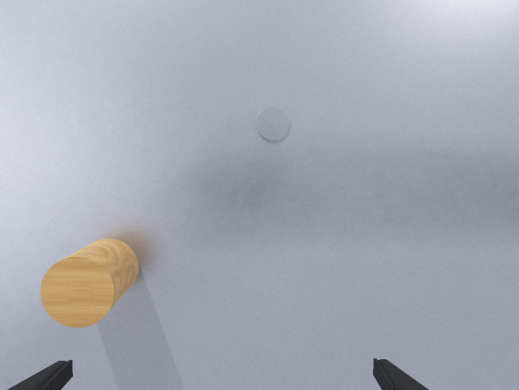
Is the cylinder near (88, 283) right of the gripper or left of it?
left
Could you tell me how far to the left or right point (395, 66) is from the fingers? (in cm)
10.5 cm right
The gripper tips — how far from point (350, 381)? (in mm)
215 mm
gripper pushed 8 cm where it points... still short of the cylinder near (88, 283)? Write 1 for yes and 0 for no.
1
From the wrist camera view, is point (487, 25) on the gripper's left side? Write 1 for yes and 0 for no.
0
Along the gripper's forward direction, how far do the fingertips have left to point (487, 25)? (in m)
0.176 m
